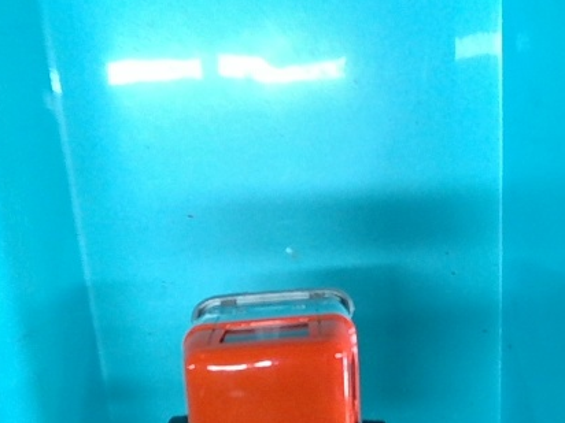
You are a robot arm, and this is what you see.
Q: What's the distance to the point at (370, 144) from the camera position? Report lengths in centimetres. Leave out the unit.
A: 27.2
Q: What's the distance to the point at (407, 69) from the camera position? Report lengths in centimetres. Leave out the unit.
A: 26.8
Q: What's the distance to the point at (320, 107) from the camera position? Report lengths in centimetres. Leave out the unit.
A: 27.1
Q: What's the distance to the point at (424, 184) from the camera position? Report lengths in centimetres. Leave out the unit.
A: 27.4
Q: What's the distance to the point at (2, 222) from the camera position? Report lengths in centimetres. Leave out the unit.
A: 22.0
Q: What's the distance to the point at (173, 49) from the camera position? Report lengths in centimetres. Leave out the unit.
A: 26.8
